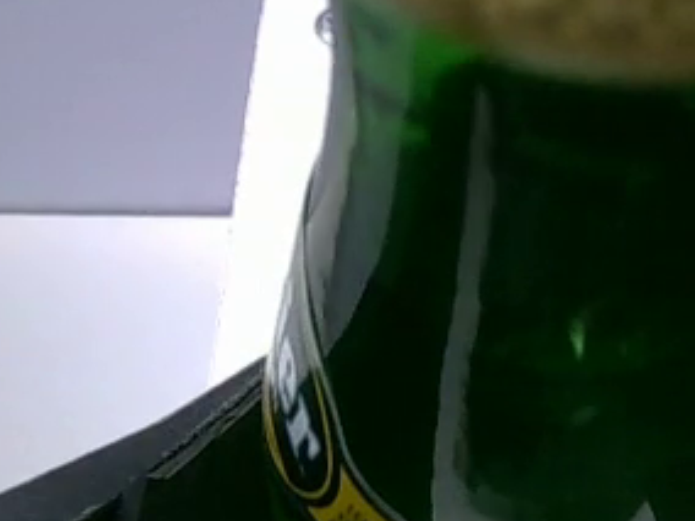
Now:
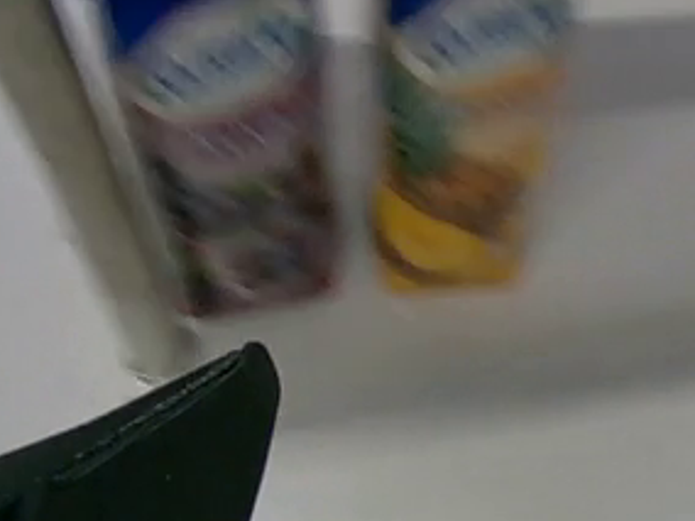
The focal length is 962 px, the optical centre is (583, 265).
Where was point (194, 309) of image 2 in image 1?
out of view
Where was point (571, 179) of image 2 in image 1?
out of view
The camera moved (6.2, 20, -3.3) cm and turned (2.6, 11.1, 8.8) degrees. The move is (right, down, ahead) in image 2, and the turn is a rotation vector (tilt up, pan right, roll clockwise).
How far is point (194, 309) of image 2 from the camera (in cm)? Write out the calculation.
Same point in image 1: out of view, so can't triangulate
Depth: about 42.9 cm
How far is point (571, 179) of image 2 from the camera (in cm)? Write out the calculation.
Same point in image 1: out of view, so can't triangulate
Depth: about 51.7 cm
